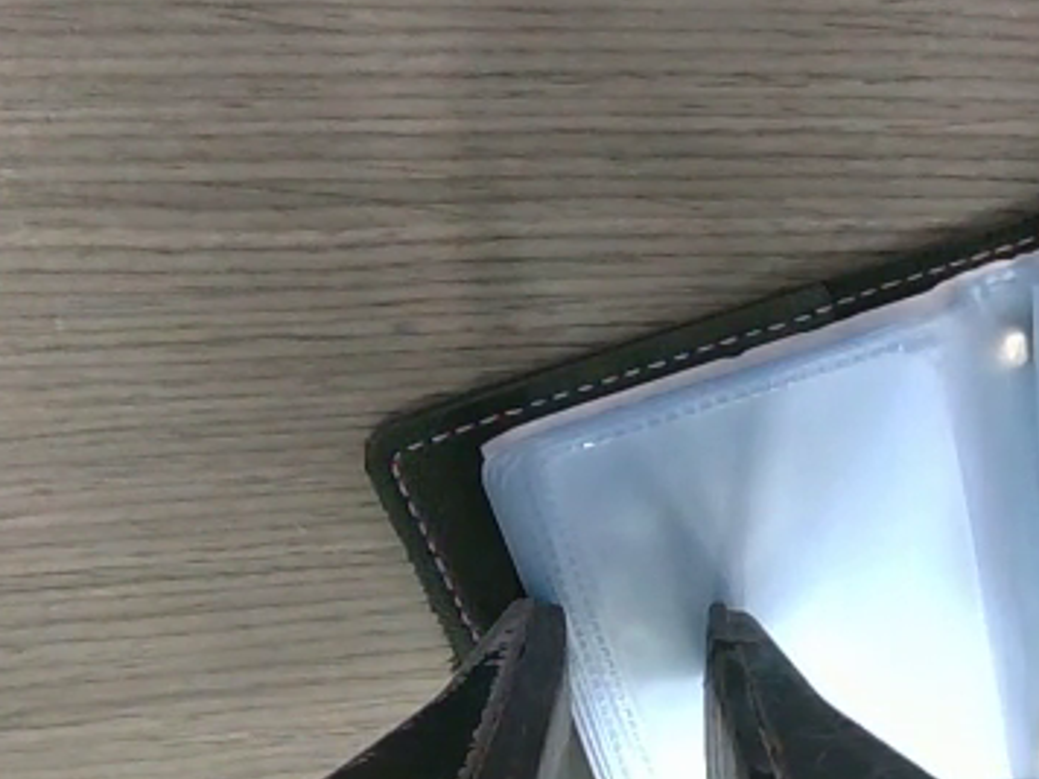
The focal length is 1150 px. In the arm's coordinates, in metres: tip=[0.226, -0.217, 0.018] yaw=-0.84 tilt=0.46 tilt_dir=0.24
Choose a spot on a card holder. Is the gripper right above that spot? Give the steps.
Card holder: pixel (1011, 477)
Spot straight below the gripper: (633, 631)
Error right in the picture ~ 0.051 m
Error up in the picture ~ 0.018 m
Picture right, in the arm's axes = (cos(yaw), sin(yaw)) = (cos(-0.84), sin(-0.84)) = (0.667, -0.745)
Picture up, in the arm's axes = (-sin(yaw), cos(yaw)) = (0.745, 0.667)
Move = error right * picture right + error up * picture up = 0.051 * (0.667, -0.745) + 0.018 * (0.745, 0.667) = (0.047, -0.026) m
Goal = tip + move = (0.226, -0.217) + (0.047, -0.026) = (0.273, -0.243) m
Distance to move = sqrt(0.047**2 + (-0.026)**2) = 0.054 m
Lined up (within 0.02 m)? 0.054 >= 0.02, so no
